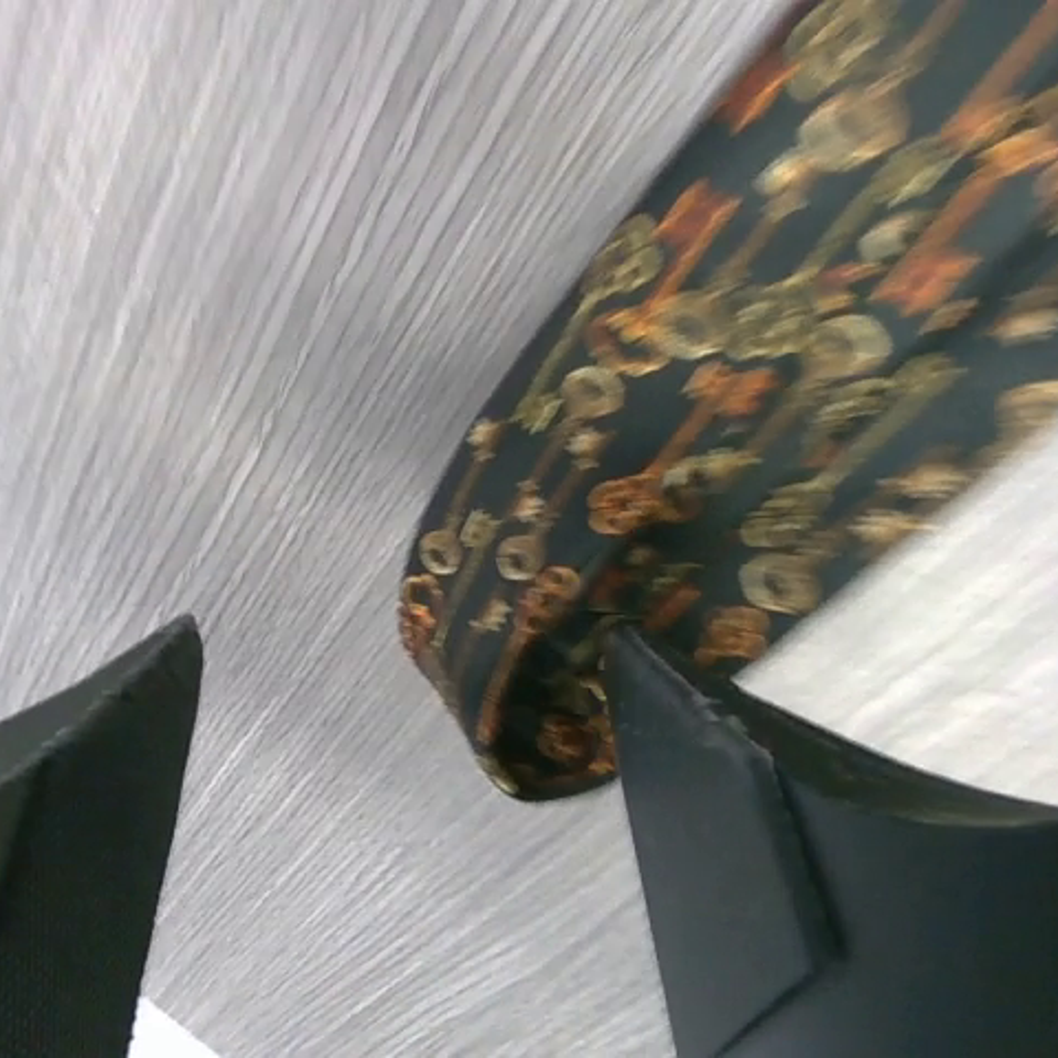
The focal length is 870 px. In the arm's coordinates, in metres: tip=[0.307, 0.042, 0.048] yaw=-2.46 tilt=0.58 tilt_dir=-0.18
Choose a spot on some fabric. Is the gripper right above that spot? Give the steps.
Fabric: at (867, 285)
Spot straight below the gripper: (435, 610)
Offset right in the picture ~ 0.061 m
Offset up in the picture ~ 0.060 m
Picture right, in the arm's axes = (cos(yaw), sin(yaw)) = (cos(-2.46), sin(-2.46)) = (-0.777, -0.630)
Picture up, in the arm's axes = (-sin(yaw), cos(yaw)) = (0.630, -0.777)
Move = offset right * picture right + offset up * picture up = 0.061 * (-0.777, -0.630) + 0.060 * (0.630, -0.777) = (-0.010, -0.085) m
Goal = tip + move = (0.307, 0.042) + (-0.010, -0.085) = (0.297, -0.043) m
Length of the move = sqrt((-0.010)**2 + (-0.085)**2) = 0.086 m
Lined up (within 0.02 m)? 0.086 >= 0.02, so no
